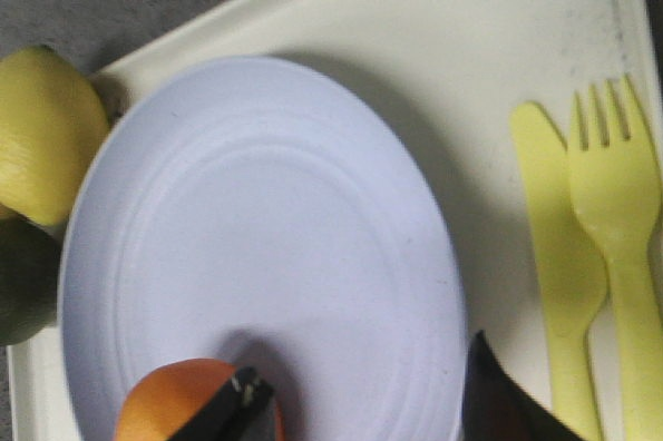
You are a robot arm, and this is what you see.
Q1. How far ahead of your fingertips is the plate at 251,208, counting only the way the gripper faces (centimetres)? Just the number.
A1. 15

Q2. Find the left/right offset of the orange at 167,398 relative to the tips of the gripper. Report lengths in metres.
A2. left: 0.07

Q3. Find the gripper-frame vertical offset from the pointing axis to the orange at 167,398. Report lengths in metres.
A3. down: 0.05

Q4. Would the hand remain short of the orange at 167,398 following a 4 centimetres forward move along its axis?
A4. Yes

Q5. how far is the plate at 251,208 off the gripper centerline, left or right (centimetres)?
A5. left: 5

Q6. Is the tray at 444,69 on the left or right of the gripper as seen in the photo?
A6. right

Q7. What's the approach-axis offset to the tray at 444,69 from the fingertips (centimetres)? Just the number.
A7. 12

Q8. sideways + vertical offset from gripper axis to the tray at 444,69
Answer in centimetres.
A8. right: 3 / up: 6

